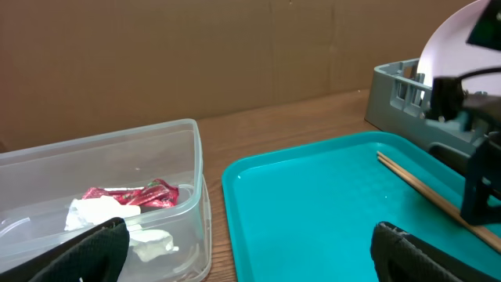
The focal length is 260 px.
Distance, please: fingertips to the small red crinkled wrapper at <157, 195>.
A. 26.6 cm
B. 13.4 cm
A
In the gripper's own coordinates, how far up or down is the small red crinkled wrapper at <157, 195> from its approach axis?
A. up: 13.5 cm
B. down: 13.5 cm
B
